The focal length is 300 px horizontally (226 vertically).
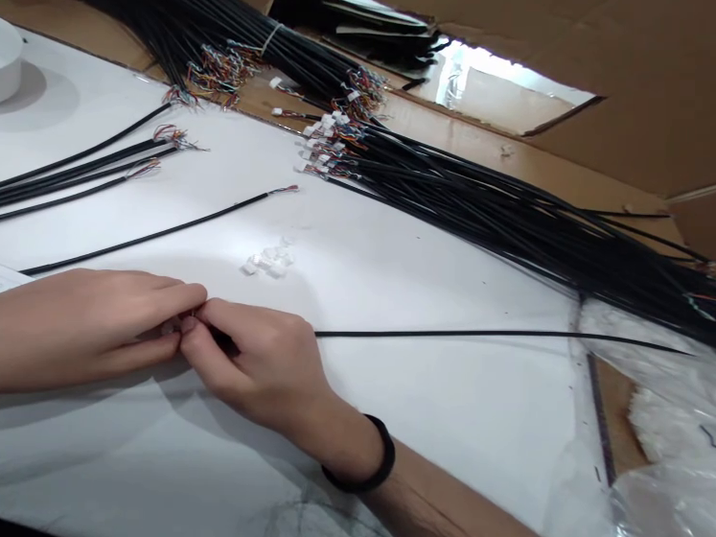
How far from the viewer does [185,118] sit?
250 mm

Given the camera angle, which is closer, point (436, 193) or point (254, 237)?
point (254, 237)

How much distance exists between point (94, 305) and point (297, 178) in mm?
245

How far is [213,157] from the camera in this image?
0.824ft

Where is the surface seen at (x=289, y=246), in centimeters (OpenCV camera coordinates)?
(-5.6, -2.4, 26.0)

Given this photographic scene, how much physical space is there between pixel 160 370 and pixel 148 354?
0.049 m

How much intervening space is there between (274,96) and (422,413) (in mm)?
419

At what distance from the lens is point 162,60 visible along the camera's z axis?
241 mm

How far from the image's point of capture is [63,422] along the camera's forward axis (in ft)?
0.414

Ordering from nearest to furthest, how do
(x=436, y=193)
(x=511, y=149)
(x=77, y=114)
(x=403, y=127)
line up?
(x=77, y=114), (x=436, y=193), (x=403, y=127), (x=511, y=149)

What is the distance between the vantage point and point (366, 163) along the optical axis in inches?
12.68

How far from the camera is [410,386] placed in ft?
0.908

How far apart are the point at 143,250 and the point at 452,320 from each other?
27.9 centimetres

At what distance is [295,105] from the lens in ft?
1.084

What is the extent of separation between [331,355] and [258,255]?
0.381 ft

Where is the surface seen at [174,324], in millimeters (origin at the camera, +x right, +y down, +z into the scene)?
(-113, 50, 171)

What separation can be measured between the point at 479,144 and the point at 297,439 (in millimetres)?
491

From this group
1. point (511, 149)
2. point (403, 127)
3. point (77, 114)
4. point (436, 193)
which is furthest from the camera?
point (511, 149)

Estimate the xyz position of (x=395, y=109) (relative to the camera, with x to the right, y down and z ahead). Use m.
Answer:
(0.043, -0.270, 0.430)

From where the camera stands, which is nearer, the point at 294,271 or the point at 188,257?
the point at 188,257

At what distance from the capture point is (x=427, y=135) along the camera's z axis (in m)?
0.441

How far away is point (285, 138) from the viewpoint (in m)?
0.312

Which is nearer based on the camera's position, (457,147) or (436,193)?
(436,193)
